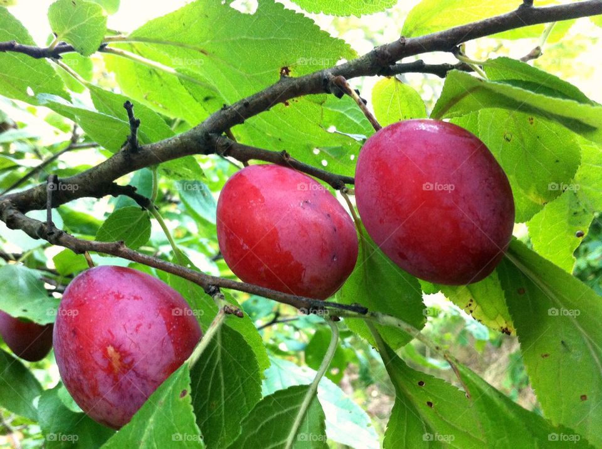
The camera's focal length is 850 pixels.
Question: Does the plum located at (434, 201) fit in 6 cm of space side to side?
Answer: Yes.

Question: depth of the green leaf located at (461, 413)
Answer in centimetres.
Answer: 22.3 cm.

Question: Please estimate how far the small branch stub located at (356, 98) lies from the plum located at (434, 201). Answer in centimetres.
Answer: 3.6 cm.

